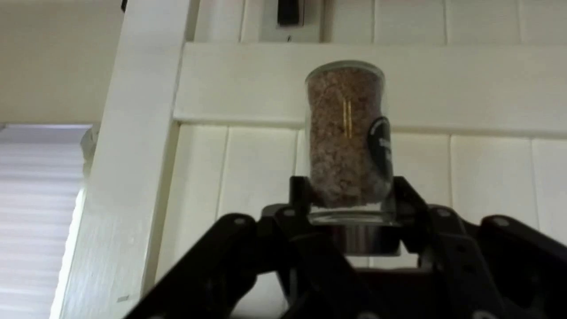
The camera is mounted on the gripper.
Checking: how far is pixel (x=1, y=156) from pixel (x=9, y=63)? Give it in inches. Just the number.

8.4

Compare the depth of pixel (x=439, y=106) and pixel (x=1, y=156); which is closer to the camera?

pixel (x=439, y=106)

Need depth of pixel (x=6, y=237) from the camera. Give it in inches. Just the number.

19.2

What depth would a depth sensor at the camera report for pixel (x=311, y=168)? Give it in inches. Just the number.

6.1

